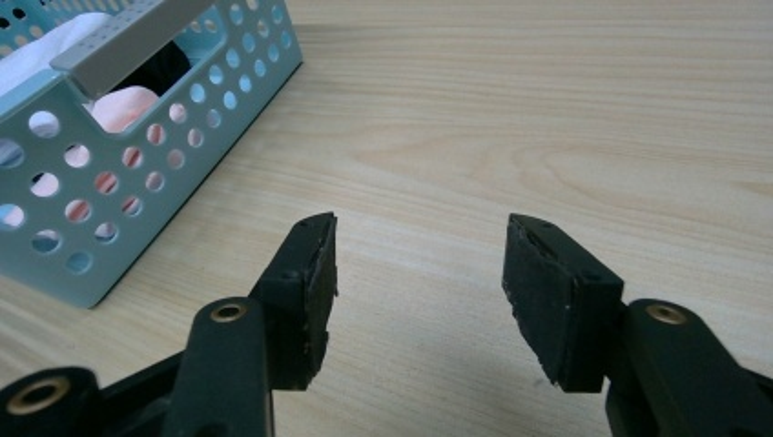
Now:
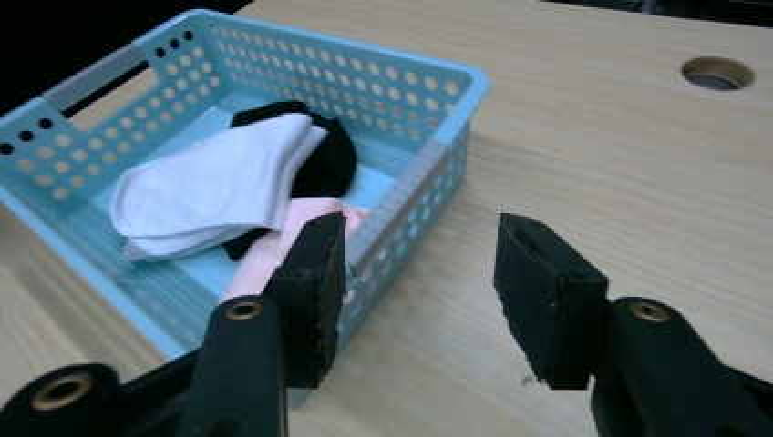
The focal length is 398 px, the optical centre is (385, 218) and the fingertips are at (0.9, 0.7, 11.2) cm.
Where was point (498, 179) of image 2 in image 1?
[339, 55]
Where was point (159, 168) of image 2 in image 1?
out of view
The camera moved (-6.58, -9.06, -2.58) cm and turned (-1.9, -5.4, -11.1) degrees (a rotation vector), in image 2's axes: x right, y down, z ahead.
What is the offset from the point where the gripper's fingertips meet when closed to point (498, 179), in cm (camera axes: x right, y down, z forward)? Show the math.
Same point in image 1: (339, 55)
Lens distortion: small
Corrected for the turn = (339, 55) rotated by (1.9, 5.4, 11.1) degrees = (410, 38)
Disparity in y = 38 − 179 = -141 px
Pixels from centre = 38 − 218 = -180 px
Depth = (focal length × move down − pixels from centre × move ahead) ÷ disparity = (398 × (-9.06) − (-180) × (-2.58)) ÷ (-141) = (-3605.88 − 464.4) ÷ (-141) = -4070.28 ÷ (-141) = 28.9 cm
Right of the camera = (x − centre x) × depth ÷ focal length = (498 − 385) × 28.9 ÷ 398 = 8.2 cm
Down from the camera = (y − centre y) × depth ÷ focal length = (179 − 218) × 28.9 ÷ 398 = -2.8 cm
Offset = (right, down, depth) − fingertips = (8.2, -2.8, 28.9) − (0.9, 0.7, 11.2) = (7.3, -3.5, 17.7) cm
Would closing now pinch that exact spot? no
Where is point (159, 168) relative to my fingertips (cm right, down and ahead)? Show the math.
Same point in image 1: out of view, so can't triangulate
Depth ≈ 29.4 cm
Right of the camera ≈ -16.9 cm
Down from the camera ≈ -3.7 cm
Offset = (right, down, depth) − fingertips = (-16.9, -3.7, 29.4) − (0.9, 0.7, 11.2) = (-17.8, -4.4, 18.2) cm
Would closing now pinch that exact spot? no
